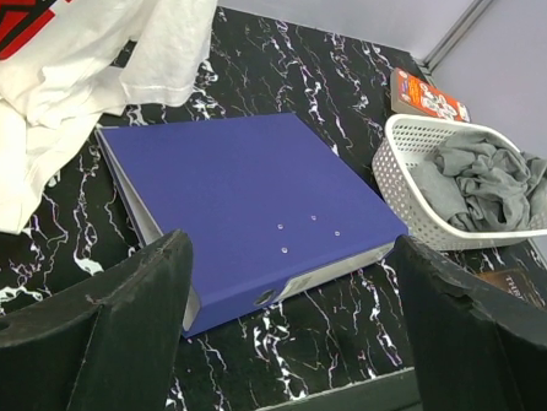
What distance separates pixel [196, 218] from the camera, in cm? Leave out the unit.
52.3
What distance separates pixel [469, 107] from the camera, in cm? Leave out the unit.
112.1
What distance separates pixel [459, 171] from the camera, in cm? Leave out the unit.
80.4
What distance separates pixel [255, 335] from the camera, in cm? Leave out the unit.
54.3
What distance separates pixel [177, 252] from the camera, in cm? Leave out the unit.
13.2
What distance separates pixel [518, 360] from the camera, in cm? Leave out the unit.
6.5
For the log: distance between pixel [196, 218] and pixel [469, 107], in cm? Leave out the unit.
85.6
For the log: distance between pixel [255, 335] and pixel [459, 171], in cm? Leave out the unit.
47.4
